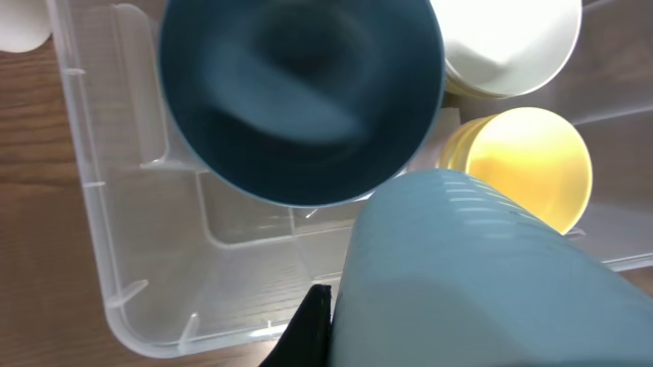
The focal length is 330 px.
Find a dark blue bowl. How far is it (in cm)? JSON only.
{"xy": [302, 80], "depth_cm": 25.6}
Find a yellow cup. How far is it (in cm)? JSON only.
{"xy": [517, 148], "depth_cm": 21.1}
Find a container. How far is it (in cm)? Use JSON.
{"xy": [214, 258], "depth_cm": 28.9}
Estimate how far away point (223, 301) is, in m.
0.198
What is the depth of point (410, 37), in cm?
22.1
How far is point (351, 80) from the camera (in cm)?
26.0
